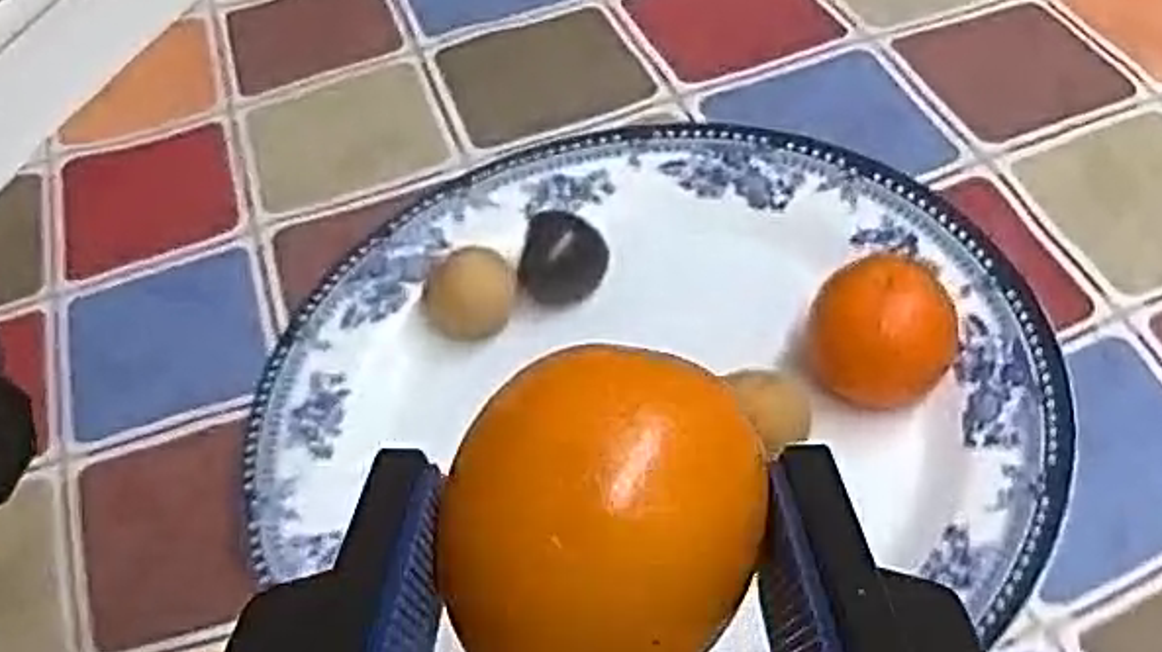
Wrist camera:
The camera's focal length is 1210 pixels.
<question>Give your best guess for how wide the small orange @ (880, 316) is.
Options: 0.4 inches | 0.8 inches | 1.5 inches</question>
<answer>1.5 inches</answer>
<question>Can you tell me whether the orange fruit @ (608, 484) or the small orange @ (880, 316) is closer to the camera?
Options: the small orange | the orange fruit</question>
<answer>the orange fruit</answer>
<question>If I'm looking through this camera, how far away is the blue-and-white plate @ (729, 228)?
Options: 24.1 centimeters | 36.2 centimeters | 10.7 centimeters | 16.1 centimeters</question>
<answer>36.2 centimeters</answer>
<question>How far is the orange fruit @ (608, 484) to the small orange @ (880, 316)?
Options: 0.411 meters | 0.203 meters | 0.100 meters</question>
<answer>0.203 meters</answer>
